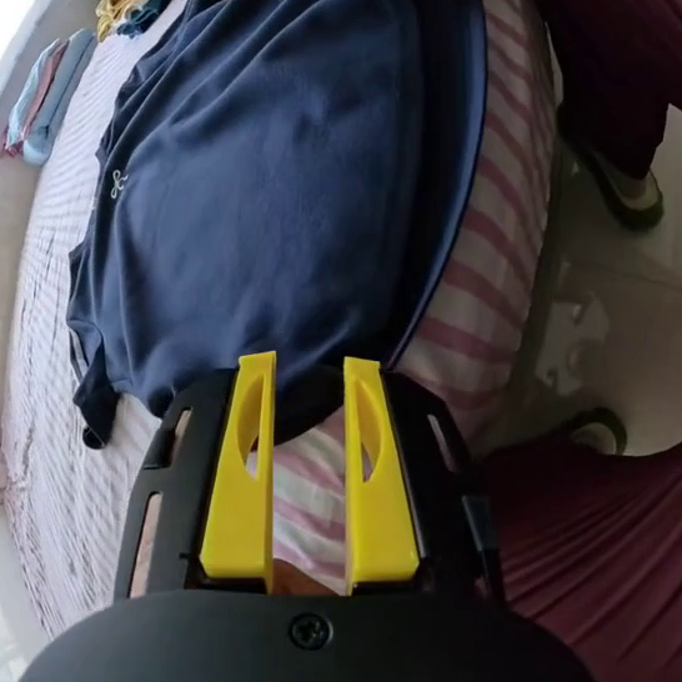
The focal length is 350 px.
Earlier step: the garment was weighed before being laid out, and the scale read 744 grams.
**Question:** Could you check which is nearer to the camera, the point at (169,299) or the point at (13,562)? Tell me briefly.
**Answer:** Going with the point at (169,299).

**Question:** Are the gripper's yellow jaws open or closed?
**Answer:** Open

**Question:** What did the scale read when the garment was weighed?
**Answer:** The scale read 744 grams.

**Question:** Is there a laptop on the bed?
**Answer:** No, there is no laptop on the bed.

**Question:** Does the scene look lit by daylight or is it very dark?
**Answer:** Lit by daylight

**Question:** How much farther from the camera is the point at (49,131) than the pink-striped bed at pixel (494,251)? (in cm) Answer in a sentence.
**Answer:** Depth difference is 71.2 cm.

**Question:** Along the viewing direction, how far away is the dark blue short-sleeve shirt at pixel (280,151)? (in cm) Tell me briefly.
**Answer:** About 19.9 cm.

